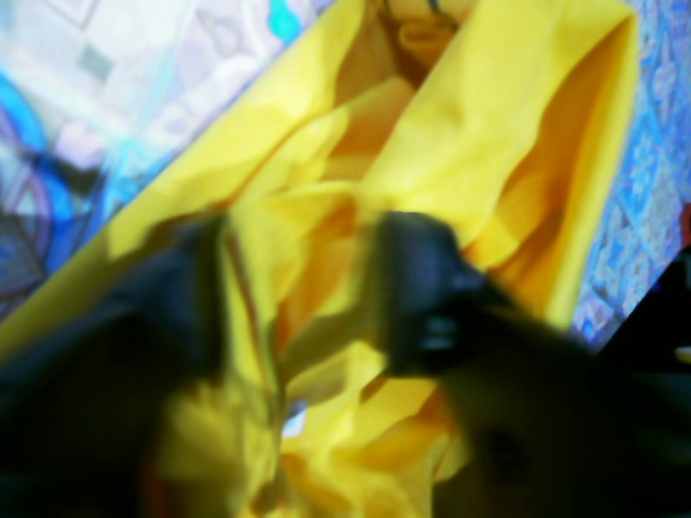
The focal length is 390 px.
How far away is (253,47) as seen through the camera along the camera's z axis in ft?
0.400

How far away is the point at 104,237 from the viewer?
0.101m

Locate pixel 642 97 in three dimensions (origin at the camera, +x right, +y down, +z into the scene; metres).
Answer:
(0.263, -0.144, 0.365)

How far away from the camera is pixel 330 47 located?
0.421 feet

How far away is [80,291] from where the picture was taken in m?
0.096

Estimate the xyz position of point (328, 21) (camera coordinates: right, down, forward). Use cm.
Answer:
(-0.6, -8.0, 13.2)

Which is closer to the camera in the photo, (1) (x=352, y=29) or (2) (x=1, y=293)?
(2) (x=1, y=293)

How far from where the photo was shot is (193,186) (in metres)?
0.108

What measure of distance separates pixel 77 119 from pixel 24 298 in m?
0.048

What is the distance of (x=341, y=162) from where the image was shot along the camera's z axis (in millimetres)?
132

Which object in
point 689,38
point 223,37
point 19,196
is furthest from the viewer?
point 689,38

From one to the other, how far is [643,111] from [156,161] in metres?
0.432

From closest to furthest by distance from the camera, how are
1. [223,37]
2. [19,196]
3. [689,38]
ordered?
[19,196]
[223,37]
[689,38]

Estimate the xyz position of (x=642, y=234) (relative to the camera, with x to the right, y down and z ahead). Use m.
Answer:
(0.305, -0.025, 0.422)

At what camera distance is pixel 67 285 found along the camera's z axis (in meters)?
0.095

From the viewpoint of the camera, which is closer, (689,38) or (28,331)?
(28,331)

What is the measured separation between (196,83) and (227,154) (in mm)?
24

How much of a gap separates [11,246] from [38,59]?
0.046 meters

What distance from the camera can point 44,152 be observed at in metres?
0.091

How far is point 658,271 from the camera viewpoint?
482 mm

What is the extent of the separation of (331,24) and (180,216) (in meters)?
0.083

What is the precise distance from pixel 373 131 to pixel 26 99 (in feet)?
0.321
